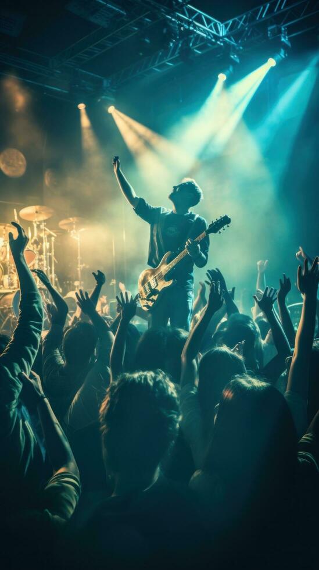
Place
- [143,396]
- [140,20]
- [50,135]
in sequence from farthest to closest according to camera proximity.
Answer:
[50,135] → [140,20] → [143,396]

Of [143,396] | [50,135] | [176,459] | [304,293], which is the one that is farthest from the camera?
[50,135]

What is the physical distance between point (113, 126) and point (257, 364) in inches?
401

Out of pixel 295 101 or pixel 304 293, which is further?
pixel 295 101

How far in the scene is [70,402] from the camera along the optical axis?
2316 mm

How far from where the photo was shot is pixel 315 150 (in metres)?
8.45

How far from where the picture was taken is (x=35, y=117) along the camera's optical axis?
37.6 feet

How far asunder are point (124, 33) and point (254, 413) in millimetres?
9099

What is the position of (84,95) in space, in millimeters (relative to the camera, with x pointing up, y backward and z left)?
(4837, -10219, 1911)

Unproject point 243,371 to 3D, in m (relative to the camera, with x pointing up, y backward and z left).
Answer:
(-0.44, -2.03, -0.43)

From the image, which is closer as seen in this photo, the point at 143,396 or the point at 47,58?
the point at 143,396

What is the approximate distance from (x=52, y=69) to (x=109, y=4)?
8.56 ft

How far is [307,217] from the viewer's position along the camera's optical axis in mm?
8922

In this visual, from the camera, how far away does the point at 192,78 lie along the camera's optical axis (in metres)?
9.09

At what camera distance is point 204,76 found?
866 centimetres

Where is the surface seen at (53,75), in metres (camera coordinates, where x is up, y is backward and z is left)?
(4.99, -9.55, 2.52)

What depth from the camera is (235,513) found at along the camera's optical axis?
1112mm

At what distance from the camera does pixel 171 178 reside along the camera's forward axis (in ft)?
35.9

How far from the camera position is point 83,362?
2.30m

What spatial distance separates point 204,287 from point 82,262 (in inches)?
328

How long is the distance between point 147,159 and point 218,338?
29.8ft

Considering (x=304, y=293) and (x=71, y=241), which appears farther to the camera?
(x=71, y=241)

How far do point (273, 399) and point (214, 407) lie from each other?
0.62 meters
